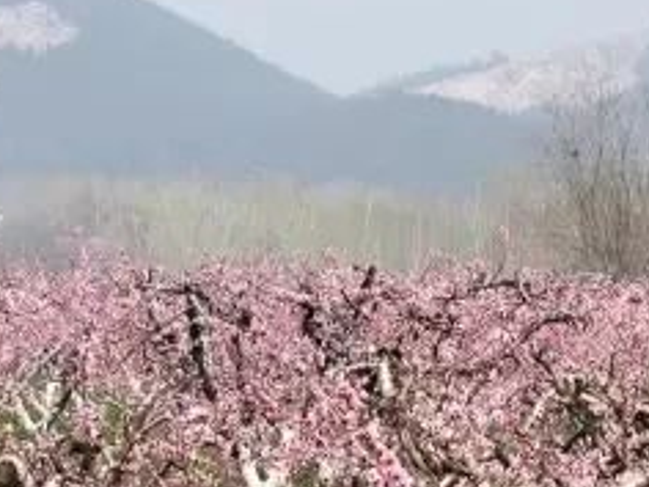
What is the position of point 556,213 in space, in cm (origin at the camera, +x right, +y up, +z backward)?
(917, 119, -7294)

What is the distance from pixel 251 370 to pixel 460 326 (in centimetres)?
374

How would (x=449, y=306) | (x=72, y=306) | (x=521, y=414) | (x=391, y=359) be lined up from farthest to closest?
(x=72, y=306)
(x=449, y=306)
(x=521, y=414)
(x=391, y=359)

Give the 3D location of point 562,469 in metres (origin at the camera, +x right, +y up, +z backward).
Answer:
(1.54, -1.46, -11.95)

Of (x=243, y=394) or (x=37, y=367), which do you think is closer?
(x=243, y=394)

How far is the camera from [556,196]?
252ft

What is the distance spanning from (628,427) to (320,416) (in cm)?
445

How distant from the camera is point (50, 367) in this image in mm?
27676

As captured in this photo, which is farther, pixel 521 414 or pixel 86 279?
pixel 86 279

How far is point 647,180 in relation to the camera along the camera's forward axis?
200ft

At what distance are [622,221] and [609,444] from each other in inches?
1768

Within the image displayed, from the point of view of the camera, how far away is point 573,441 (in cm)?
1558

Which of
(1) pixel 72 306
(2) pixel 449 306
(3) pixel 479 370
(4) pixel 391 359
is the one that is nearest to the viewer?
(4) pixel 391 359

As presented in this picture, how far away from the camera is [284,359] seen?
2351cm

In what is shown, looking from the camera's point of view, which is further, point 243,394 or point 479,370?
point 243,394

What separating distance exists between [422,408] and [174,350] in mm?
18494

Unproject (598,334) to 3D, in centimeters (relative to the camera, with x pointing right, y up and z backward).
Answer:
(372, -124, -2517)

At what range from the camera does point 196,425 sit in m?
15.9

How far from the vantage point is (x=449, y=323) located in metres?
18.3

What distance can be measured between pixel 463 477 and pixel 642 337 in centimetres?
1658

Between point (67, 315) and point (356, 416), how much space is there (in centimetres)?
2296

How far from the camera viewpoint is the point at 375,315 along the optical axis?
22.5 m

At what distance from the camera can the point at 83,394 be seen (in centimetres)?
2582
